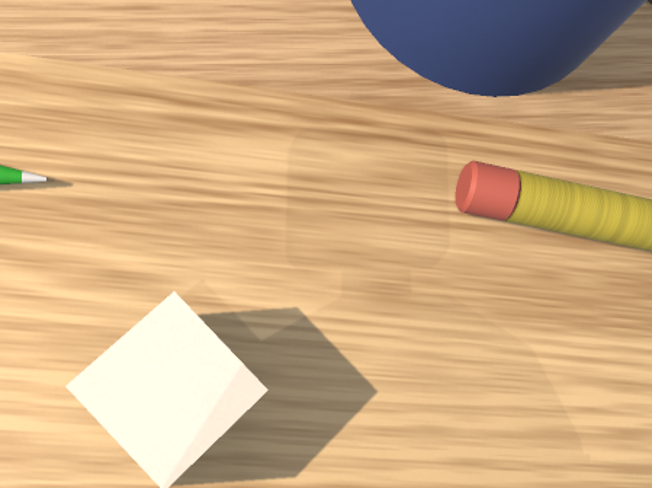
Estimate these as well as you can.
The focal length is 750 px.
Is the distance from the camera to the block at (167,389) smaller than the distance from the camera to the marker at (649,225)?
Yes.
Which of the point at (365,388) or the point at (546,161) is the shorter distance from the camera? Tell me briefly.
Going with the point at (365,388).
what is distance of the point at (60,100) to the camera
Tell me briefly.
Roughly 0.175 meters from the viewpoint.
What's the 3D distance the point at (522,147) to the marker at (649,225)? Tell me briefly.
I get 0.037 meters.
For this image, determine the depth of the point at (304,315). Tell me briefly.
Around 0.173 meters.
